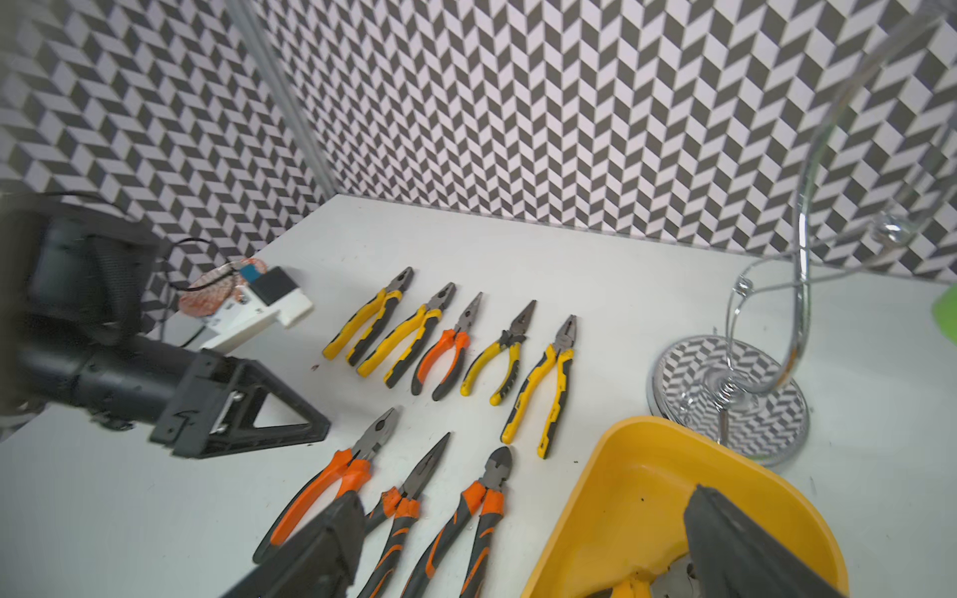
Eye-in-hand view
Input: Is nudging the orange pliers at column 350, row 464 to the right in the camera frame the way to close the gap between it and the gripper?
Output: yes
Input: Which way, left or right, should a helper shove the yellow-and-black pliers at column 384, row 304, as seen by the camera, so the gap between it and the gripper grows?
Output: left
